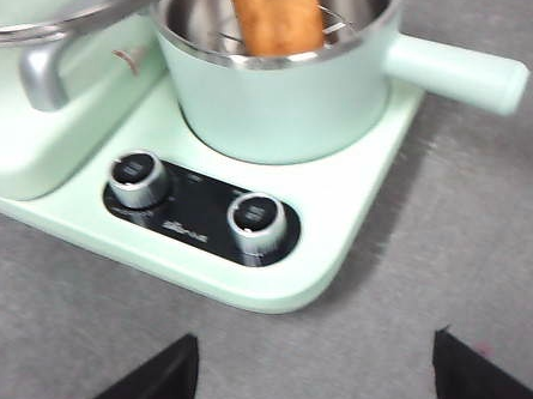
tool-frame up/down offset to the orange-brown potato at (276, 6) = up 7 cm
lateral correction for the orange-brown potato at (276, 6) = left
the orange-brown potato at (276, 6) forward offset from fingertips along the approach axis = 24 cm
